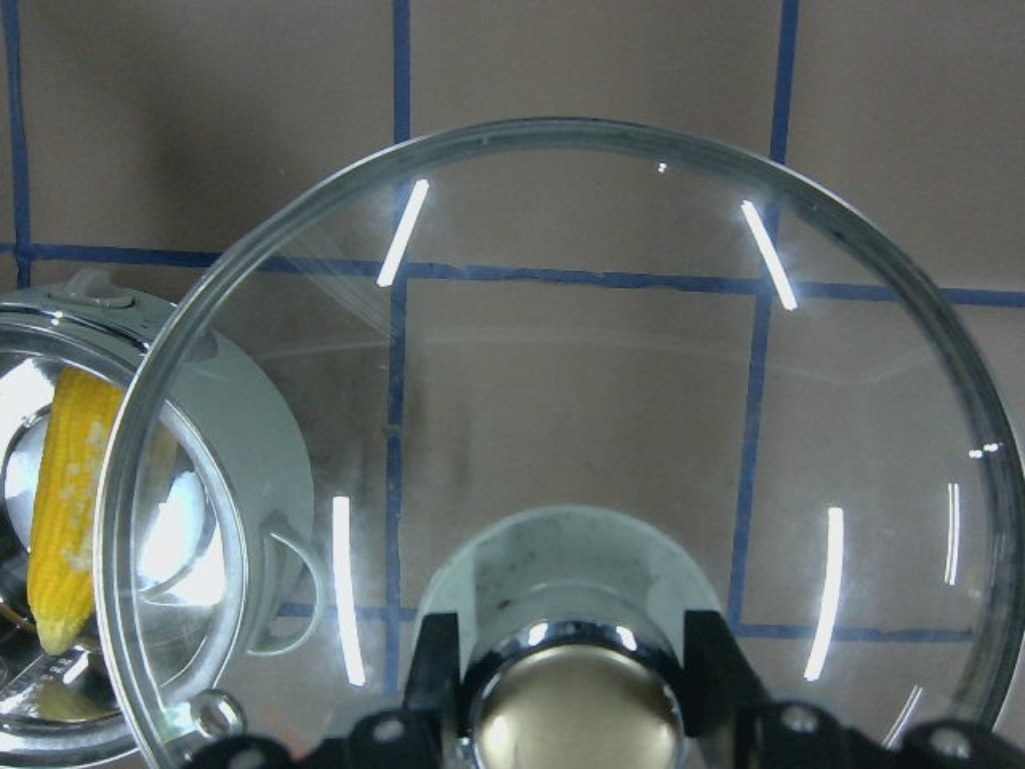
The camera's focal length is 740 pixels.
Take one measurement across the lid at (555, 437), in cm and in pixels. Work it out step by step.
Physical size ≈ 12.3 cm
Endpoints: (541, 120), (567, 675)
Apparent size = √((567 - 541)² + (675 - 120)²) = 556 px
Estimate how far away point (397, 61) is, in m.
0.45
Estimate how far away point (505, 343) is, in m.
0.48
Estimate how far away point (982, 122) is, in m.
0.46
